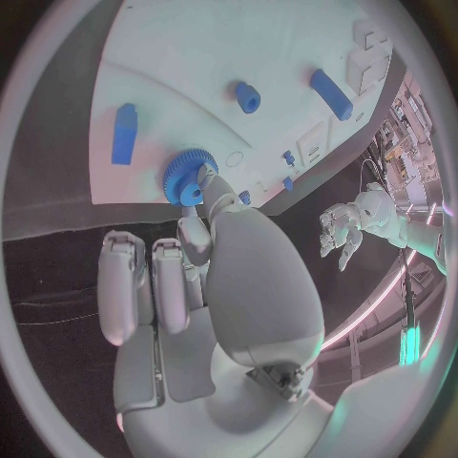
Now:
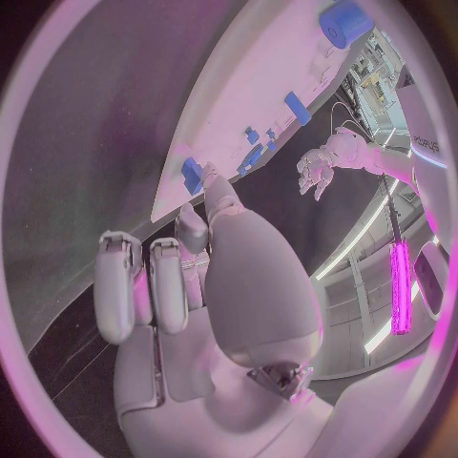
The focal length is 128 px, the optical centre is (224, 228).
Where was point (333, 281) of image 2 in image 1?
[328, 358]
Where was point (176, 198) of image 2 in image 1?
[129, 188]
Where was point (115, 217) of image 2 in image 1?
[41, 164]
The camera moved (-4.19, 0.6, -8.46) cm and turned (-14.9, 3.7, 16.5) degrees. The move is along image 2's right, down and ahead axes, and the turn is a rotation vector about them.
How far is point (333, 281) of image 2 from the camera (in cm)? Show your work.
In image 1: (328, 358)
Lens distortion: too large to triangulate
Estimated depth: about 191.9 cm
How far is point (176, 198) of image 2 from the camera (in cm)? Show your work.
In image 1: (129, 188)
Lens distortion: too large to triangulate
Estimated depth: about 17.6 cm
